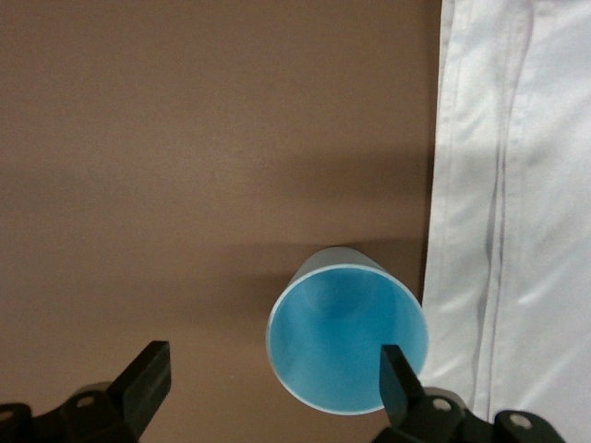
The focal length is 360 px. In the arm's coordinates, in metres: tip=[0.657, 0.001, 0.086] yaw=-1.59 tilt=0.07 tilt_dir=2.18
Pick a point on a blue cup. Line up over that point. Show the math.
Blue cup: at (342, 308)
Going straight down, the gripper lands at: (281, 335)
Error right in the picture ≈ 0.035 m
Error up in the picture ≈ -0.008 m (as if seen from straight overhead; perspective puts the point's pixel above the landing spot)
Picture right, in the arm's axes = (cos(yaw), sin(yaw)) = (cos(-1.59), sin(-1.59)) = (-0.019, -1.000)
Picture up, in the arm's axes = (-sin(yaw), cos(yaw)) = (1.000, -0.019)
Move = error right × picture right + error up × picture up = 0.035 × (-0.019, -1.000) + (-0.008) × (1.000, -0.019) = (-0.009, -0.035) m
Target = tip + move = (0.657, 0.001) + (-0.009, -0.035) = (0.648, -0.034) m
Distance to move = √((-0.009)² + (-0.035)²) = 0.036 m
Lined up already (within 0.02 m)? 0.036 ≥ 0.02, so no
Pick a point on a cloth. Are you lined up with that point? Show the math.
Cloth: at (508, 306)
Going straight down, the gripper lands at: (281, 335)
Error right in the picture ≈ 0.148 m
Error up in the picture ≈ -0.006 m (as if seen from straight overhead; perspective puts the point's pixel above the landing spot)
Picture right, in the arm's axes = (cos(yaw), sin(yaw)) = (cos(-1.59), sin(-1.59)) = (-0.019, -1.000)
Picture up, in the arm's axes = (-sin(yaw), cos(yaw)) = (1.000, -0.019)
Move = error right × picture right + error up × picture up = 0.148 × (-0.019, -1.000) + (-0.006) × (1.000, -0.019) = (-0.009, -0.148) m
Target = tip + move = (0.657, 0.001) + (-0.009, -0.148) = (0.648, -0.147) m
Distance to move = √((-0.009)² + (-0.148)²) = 0.148 m
Lined up (within 0.02 m)? 0.148 ≥ 0.02, so no
